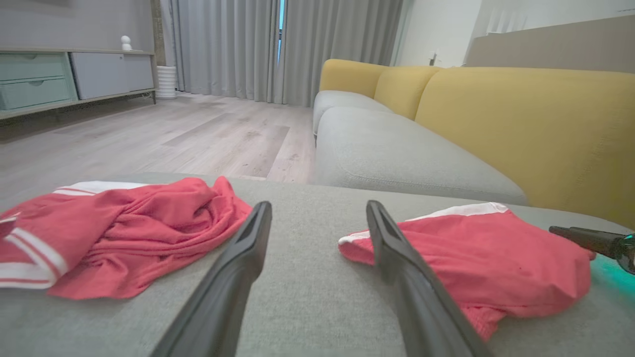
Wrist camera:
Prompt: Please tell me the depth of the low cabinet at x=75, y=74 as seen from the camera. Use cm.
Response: 159.3 cm

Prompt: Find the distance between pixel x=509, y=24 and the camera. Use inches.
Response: 58.4 in

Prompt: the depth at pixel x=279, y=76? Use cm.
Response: 346.5 cm

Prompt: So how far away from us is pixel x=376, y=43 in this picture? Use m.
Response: 3.293 m

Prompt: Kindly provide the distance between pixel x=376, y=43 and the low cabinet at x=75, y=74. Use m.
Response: 3.259 m

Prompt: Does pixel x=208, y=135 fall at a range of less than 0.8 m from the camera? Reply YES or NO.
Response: NO

